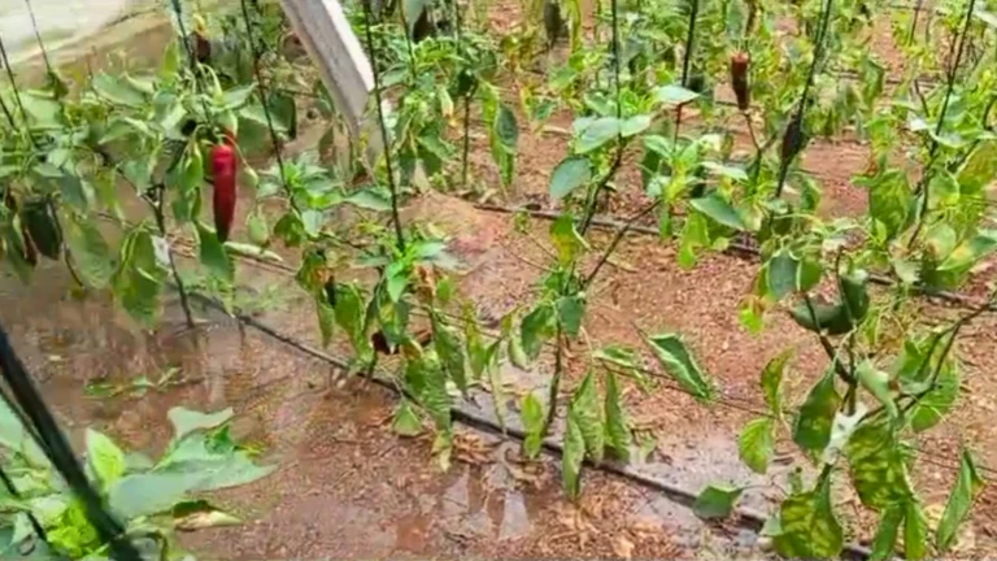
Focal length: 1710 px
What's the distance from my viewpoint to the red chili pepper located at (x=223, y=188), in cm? Maybe 222.3 cm.
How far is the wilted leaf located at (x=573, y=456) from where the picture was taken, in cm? Estimated at 224.3 cm.
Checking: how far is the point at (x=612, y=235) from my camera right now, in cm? It's about 296.2 cm away.
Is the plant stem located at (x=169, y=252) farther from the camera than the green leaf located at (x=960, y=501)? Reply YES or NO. YES
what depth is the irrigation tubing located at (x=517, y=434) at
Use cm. 250.0 cm from the camera.
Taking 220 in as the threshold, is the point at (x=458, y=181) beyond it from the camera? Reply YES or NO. NO
